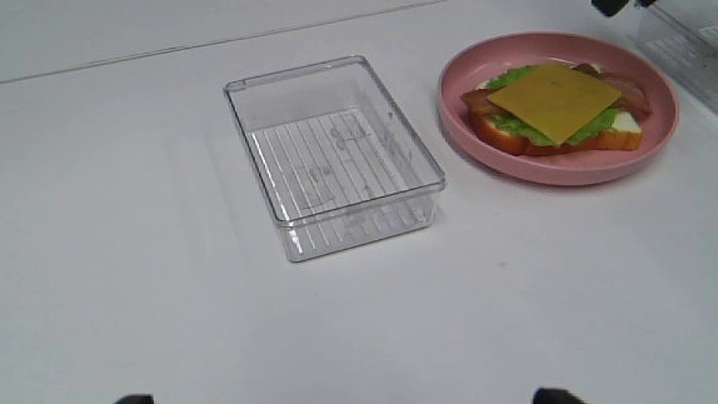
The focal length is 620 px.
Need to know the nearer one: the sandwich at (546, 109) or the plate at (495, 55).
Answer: the sandwich
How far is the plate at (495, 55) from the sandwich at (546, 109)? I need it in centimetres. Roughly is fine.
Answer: approx. 12 centimetres
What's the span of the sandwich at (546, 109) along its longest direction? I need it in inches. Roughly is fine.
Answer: approx. 6 inches
